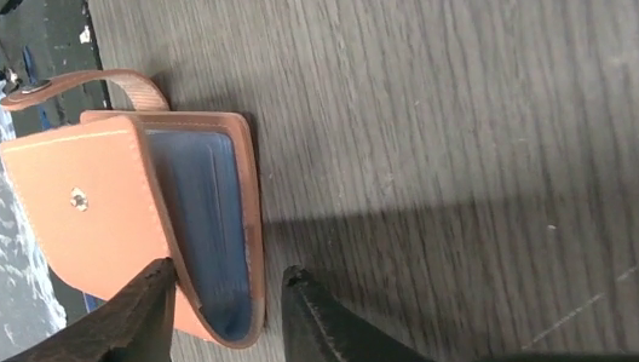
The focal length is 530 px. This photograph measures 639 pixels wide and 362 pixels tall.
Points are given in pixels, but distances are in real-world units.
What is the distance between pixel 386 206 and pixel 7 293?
320 mm

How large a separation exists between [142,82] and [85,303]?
133 mm

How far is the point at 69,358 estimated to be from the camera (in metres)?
0.074

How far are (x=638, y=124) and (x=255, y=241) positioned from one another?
0.099m

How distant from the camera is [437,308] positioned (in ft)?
0.414

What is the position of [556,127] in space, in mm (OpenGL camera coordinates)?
(43, 10, -104)

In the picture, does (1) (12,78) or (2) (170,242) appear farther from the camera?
(1) (12,78)

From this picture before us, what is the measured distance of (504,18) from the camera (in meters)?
0.106

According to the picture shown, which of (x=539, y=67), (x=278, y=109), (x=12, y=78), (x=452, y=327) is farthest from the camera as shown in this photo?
(x=12, y=78)

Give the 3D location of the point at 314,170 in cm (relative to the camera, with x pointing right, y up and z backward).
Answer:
(-0.2, 0.3, -14.3)

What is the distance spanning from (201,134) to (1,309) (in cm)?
31.1

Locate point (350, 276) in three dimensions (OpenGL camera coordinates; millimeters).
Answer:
(8, -26, -141)

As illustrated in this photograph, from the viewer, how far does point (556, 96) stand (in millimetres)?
103

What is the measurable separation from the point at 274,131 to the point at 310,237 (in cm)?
3.2

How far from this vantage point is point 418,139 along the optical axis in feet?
0.400

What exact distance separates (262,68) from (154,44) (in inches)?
2.13

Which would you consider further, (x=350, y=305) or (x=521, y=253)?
(x=350, y=305)

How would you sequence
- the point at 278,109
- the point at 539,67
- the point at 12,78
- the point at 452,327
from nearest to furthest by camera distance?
the point at 539,67 < the point at 452,327 < the point at 278,109 < the point at 12,78

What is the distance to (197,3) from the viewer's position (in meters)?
0.160

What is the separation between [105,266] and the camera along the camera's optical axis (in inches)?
6.71

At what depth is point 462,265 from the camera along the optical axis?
120 millimetres

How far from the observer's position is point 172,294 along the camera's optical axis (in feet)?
0.438
